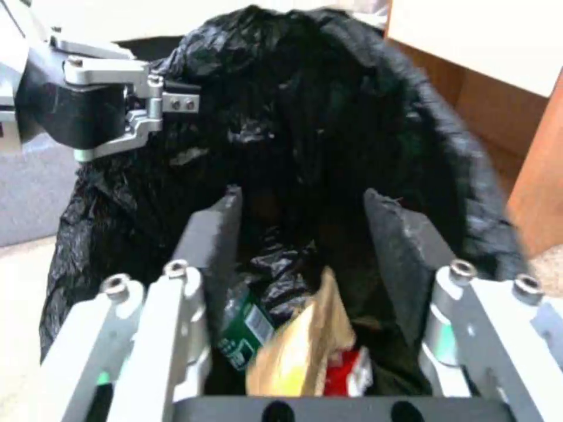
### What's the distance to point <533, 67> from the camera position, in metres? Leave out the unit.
0.414

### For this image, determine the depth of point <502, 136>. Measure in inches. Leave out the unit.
30.5

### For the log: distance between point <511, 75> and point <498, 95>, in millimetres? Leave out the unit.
405

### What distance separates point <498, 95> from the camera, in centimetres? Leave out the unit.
76.7

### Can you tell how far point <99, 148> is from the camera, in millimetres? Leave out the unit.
177

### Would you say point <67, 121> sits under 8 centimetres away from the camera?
No.

